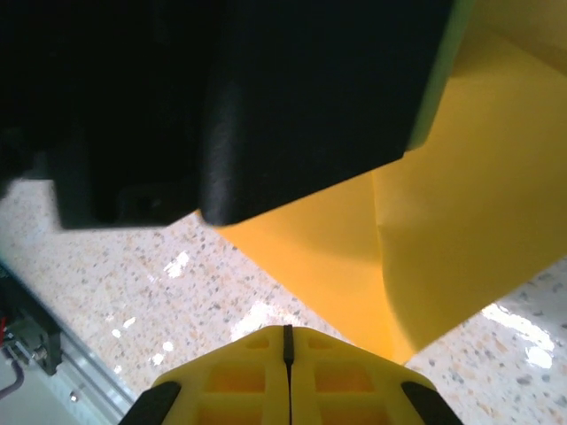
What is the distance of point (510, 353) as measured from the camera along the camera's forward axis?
0.102 metres

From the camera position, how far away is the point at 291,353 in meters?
0.073

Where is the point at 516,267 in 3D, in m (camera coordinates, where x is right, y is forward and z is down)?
(0.063, 0.094, 0.014)

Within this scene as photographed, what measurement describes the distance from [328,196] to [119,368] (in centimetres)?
22.8

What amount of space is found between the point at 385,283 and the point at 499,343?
36 millimetres

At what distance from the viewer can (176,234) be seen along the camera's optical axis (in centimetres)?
16.8

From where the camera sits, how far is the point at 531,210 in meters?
0.087

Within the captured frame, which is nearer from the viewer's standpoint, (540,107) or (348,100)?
(348,100)

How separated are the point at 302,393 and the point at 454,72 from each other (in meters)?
0.083

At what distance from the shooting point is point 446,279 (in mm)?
105

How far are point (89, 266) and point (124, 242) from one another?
0.178ft

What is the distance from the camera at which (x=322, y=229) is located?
0.406 feet

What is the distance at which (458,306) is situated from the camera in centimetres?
10.5

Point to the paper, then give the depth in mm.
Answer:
[461,230], 98 mm

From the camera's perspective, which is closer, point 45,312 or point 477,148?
point 477,148

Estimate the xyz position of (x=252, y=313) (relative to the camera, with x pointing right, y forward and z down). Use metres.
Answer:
(-0.014, 0.157, 0.044)

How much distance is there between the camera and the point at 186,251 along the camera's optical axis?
0.552 ft

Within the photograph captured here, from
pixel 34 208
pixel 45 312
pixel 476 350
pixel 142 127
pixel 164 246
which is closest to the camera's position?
pixel 142 127
